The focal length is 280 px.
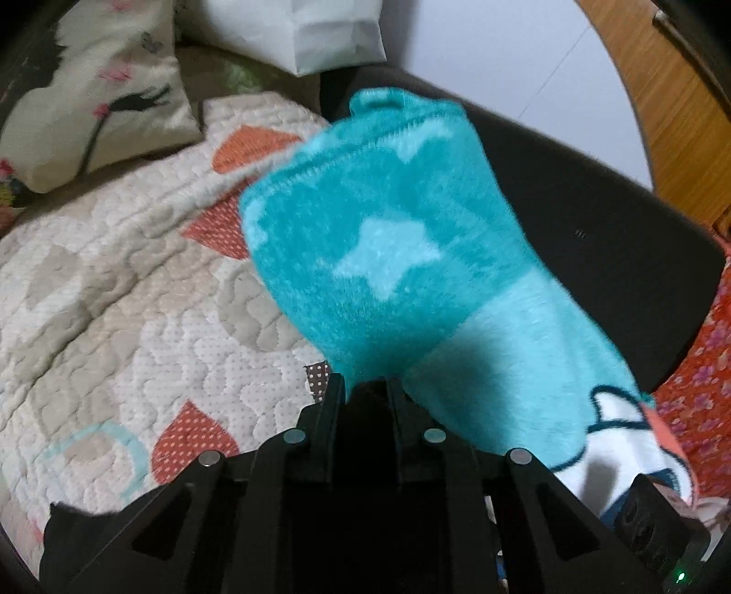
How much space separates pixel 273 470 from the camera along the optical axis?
64 millimetres

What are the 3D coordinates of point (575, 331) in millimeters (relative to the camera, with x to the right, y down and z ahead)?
(157, 18, 165)

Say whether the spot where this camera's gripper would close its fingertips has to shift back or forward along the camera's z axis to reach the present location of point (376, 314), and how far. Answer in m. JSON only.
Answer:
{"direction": "forward", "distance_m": 0.027}

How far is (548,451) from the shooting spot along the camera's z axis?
122 mm

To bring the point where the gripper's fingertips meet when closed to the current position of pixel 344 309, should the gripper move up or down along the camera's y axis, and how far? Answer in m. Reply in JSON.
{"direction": "up", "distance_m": 0.034}

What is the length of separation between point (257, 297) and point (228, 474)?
14.4cm

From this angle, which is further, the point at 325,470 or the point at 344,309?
the point at 344,309

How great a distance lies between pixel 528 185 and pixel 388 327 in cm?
23.8

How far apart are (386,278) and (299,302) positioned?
59mm

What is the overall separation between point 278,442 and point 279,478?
15mm

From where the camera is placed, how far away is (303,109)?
1.026 ft

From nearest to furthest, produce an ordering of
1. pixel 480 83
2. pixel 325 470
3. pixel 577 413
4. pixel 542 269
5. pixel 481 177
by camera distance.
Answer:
pixel 325 470 < pixel 577 413 < pixel 542 269 < pixel 481 177 < pixel 480 83

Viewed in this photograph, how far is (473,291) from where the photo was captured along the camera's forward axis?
14.3 centimetres

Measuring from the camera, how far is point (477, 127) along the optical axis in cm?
25.3

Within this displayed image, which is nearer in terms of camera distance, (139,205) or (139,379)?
(139,379)

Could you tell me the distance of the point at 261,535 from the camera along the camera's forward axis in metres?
0.042

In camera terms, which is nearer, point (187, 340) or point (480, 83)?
point (187, 340)

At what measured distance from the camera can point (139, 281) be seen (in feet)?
0.517

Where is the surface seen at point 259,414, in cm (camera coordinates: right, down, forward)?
(-6.8, 6.9, 16.3)

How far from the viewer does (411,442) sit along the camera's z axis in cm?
7.7

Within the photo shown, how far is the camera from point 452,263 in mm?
150

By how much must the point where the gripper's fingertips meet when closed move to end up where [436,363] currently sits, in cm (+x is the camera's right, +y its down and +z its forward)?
(4.0, -0.4, 1.9)

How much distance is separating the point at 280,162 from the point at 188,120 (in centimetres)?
12.3

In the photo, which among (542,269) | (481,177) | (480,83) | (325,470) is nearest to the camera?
(325,470)

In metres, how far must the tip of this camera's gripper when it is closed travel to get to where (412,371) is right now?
0.040

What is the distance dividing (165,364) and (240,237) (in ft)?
0.366

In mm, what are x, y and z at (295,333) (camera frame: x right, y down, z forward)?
(-49, 19, 193)
